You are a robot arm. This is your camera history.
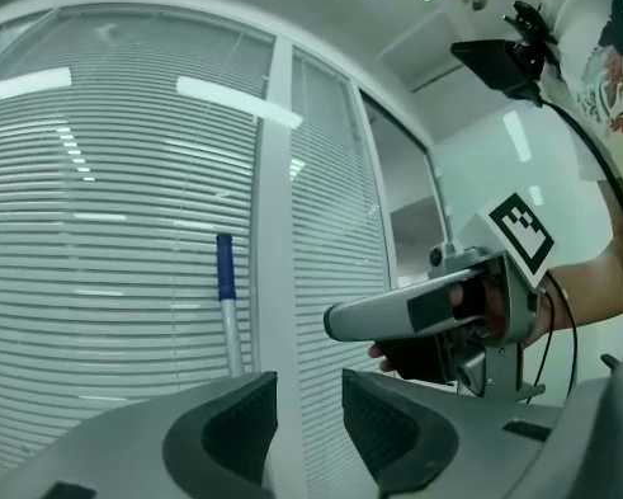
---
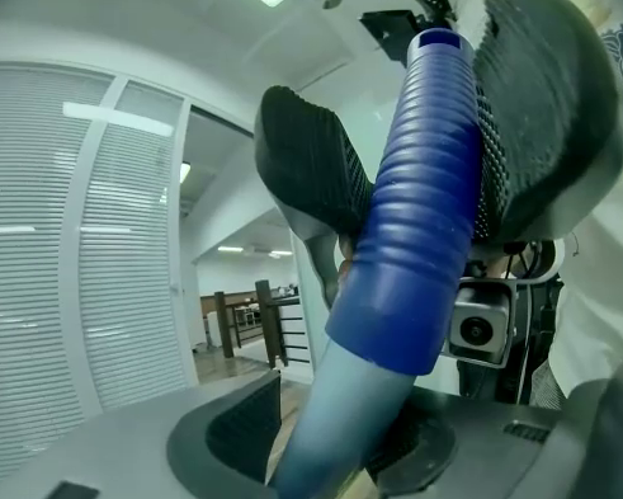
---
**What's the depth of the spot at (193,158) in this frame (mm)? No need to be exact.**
Roughly 3031 mm

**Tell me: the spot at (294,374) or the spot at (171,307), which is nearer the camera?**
The spot at (171,307)

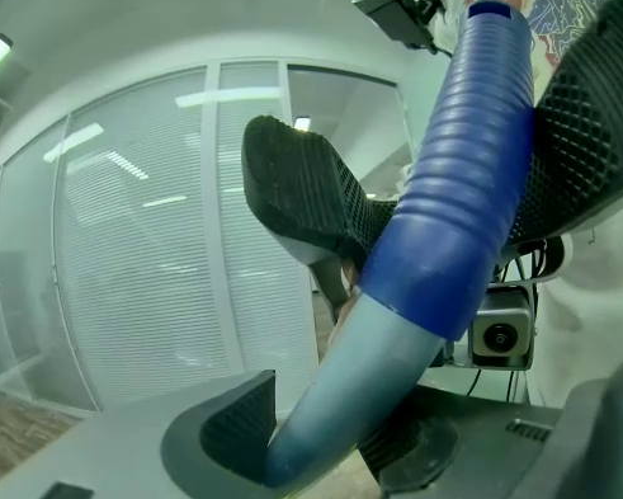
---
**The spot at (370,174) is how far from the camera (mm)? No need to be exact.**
Roughly 3156 mm

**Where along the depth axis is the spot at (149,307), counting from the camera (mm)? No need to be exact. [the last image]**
Roughly 893 mm

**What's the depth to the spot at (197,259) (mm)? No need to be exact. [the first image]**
Roughly 354 mm

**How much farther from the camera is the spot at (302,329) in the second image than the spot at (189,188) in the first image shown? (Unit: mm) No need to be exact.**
2009 mm

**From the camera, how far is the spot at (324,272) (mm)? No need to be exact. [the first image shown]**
Roughly 529 mm

